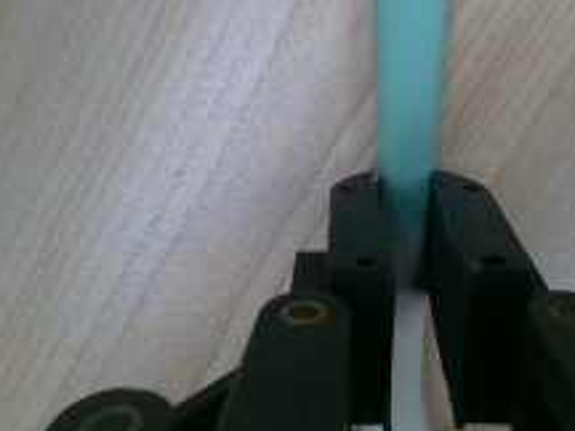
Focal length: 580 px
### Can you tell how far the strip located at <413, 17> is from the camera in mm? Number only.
81

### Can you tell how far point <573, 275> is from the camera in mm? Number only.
108

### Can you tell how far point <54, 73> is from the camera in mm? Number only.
115

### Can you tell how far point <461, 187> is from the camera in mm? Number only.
89

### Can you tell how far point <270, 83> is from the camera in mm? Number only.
109

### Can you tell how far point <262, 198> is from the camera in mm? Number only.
115

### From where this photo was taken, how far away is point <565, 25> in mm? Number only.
97

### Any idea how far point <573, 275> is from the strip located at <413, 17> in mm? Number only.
61

